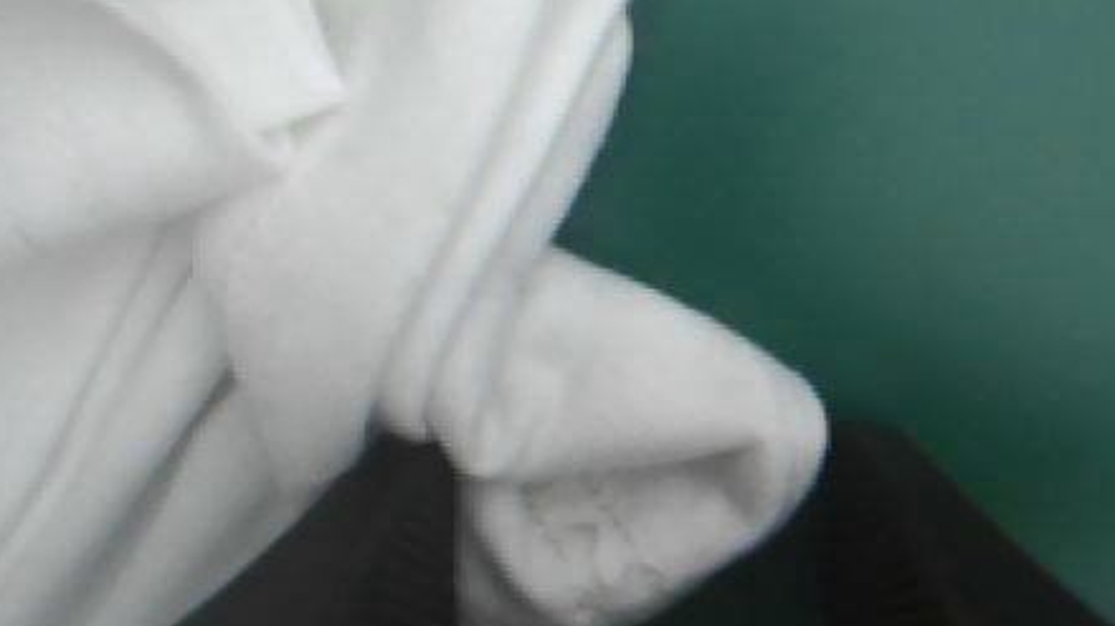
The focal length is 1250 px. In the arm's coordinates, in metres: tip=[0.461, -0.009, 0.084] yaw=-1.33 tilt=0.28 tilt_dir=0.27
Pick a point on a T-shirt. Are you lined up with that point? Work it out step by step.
T-shirt: at (634, 470)
Going straight down, the gripper lands at: (644, 509)
Gap right in the image ≈ -0.002 m
Gap up in the image ≈ 0.006 m
Image right, in the arm's axes = (cos(yaw), sin(yaw)) = (cos(-1.33), sin(-1.33)) = (0.238, -0.971)
Image up, in the arm's axes = (-sin(yaw), cos(yaw)) = (0.971, 0.238)
Move = gap right × image right + gap up × image up = -0.002 × (0.238, -0.971) + 0.006 × (0.971, 0.238) = (0.005, 0.003) m
Target = tip + move = (0.461, -0.009) + (0.005, 0.003) = (0.466, -0.006) m
Length of the move = √(0.005² + 0.003²) = 0.006 m
Lined up (within 0.02 m)? 0.006 < 0.02, so yes
